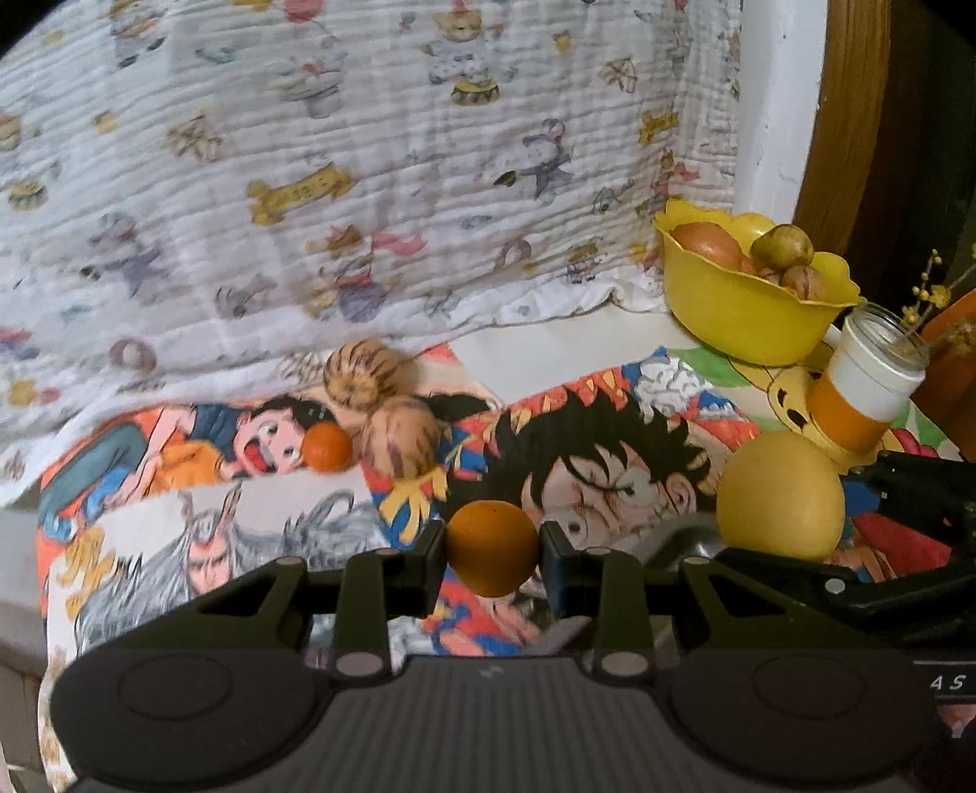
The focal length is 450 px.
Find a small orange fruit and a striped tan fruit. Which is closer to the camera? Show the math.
Small orange fruit: pixel (493, 540), depth ~ 14.3 cm
Striped tan fruit: pixel (360, 370), depth ~ 29.0 cm
Compare the depths: 14.3 < 29.0
Closer to the camera: small orange fruit
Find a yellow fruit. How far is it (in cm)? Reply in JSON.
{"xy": [781, 494], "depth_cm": 13.3}
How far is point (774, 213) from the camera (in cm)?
43.8
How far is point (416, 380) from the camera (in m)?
0.347
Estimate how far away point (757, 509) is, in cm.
13.8
